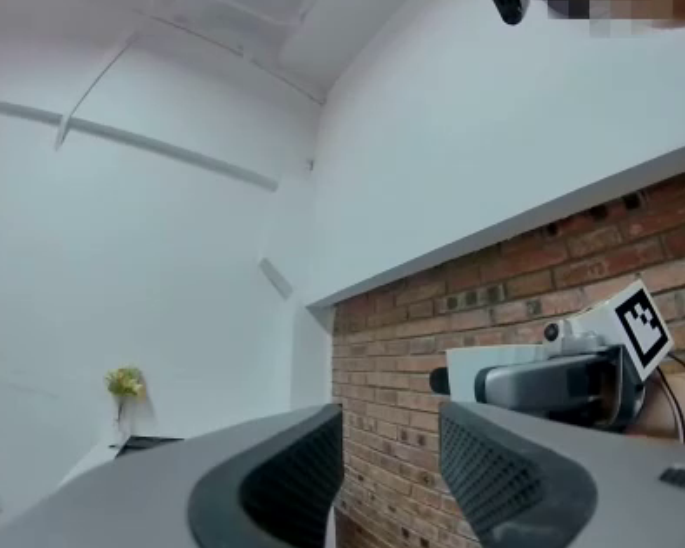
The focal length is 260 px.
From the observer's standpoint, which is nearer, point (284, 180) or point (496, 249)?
point (496, 249)

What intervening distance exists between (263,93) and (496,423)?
6.699 ft

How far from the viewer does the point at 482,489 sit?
64 millimetres

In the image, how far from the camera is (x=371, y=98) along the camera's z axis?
1212 millimetres

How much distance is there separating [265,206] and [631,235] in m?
1.565

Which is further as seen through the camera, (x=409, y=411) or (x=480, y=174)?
(x=409, y=411)

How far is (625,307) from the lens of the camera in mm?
131

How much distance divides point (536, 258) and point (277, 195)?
1295 millimetres

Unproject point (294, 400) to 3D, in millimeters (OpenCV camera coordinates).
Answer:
(-230, 569, 1127)

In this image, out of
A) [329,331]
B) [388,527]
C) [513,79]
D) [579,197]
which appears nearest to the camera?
[579,197]

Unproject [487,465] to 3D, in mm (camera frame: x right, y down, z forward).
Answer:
(44, 62, 63)

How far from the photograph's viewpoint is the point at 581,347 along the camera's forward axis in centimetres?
15.7

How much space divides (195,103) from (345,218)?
3.817 feet

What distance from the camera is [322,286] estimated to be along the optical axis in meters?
1.149

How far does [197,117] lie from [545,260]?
5.727 feet

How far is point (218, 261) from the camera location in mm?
1283

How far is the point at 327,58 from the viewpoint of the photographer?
1.623 m

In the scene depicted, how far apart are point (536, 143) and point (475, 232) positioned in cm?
25.4

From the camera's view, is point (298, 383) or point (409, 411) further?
point (298, 383)

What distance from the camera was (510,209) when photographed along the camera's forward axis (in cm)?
48.9

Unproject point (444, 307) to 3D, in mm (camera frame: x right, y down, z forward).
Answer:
(298, 98, 729)

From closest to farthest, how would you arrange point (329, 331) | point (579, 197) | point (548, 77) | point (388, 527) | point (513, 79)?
1. point (579, 197)
2. point (548, 77)
3. point (513, 79)
4. point (388, 527)
5. point (329, 331)

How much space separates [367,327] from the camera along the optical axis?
105.1 cm
